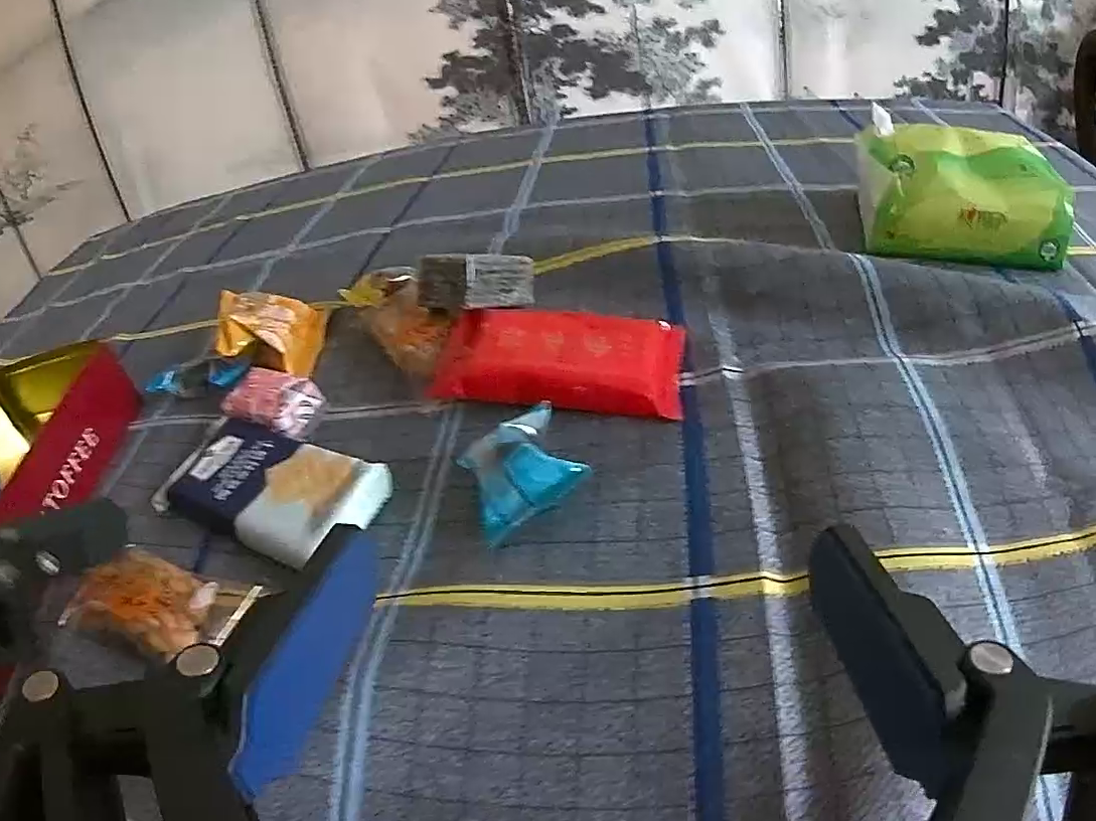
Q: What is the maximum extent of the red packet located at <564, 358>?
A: about 0.110 metres
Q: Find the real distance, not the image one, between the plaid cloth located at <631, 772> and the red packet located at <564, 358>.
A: about 0.173 metres
